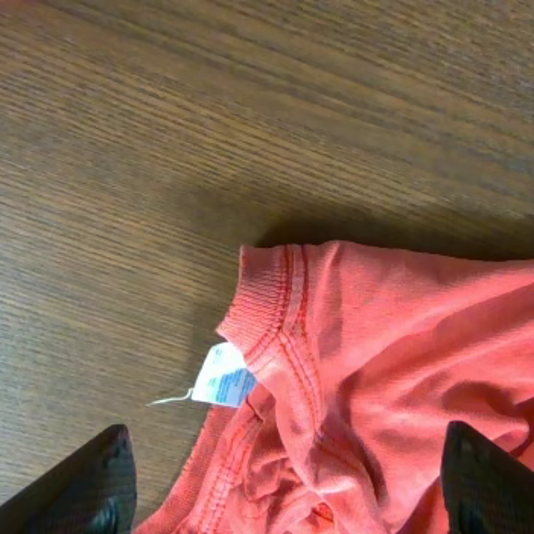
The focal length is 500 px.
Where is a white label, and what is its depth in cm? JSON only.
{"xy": [224, 381], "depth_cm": 19.8}
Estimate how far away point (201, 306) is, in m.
0.193
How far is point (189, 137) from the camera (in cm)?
17.7
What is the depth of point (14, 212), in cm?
17.9
